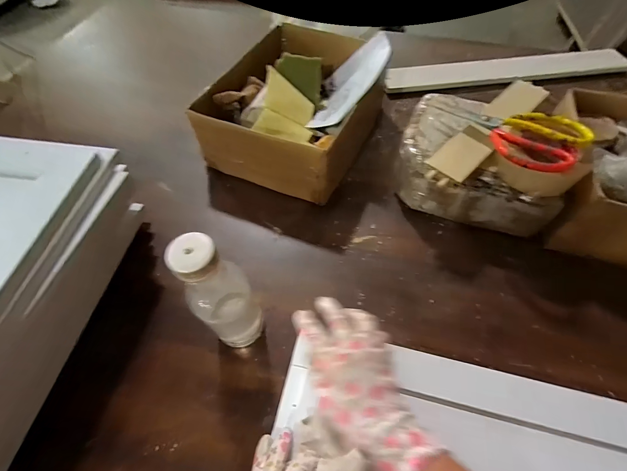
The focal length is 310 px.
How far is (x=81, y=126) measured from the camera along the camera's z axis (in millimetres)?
837

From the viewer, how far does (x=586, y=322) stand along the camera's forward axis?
414 mm

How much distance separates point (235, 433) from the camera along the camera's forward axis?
35.7 centimetres

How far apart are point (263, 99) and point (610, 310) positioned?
60.3 centimetres

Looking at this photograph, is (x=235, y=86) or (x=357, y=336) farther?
(x=235, y=86)

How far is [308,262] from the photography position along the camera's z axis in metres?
0.47

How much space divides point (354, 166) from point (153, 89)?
0.94 m

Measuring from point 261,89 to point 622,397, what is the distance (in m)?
0.67

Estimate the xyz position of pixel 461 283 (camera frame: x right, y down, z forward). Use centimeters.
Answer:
(21.5, 7.0, 45.0)

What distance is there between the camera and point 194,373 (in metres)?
0.38

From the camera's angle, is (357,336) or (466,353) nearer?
(357,336)

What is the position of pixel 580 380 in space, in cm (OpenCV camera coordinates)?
(33.4, 18.2, 38.7)

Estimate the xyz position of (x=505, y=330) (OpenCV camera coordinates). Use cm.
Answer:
(26.0, 12.7, 41.7)

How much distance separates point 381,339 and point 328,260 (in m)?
0.18

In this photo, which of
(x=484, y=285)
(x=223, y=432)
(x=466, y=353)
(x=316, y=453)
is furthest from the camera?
(x=484, y=285)

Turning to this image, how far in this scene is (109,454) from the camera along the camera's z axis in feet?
1.13

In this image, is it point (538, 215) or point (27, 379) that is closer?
point (27, 379)

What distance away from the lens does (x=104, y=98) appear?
0.97m

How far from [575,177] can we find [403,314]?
0.923 ft

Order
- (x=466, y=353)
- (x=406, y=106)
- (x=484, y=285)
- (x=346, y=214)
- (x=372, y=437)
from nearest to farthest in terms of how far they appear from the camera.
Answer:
(x=372, y=437) → (x=466, y=353) → (x=484, y=285) → (x=346, y=214) → (x=406, y=106)

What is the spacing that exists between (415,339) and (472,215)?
8.20 inches

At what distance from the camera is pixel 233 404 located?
1.222 ft

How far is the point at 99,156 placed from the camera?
1.206ft
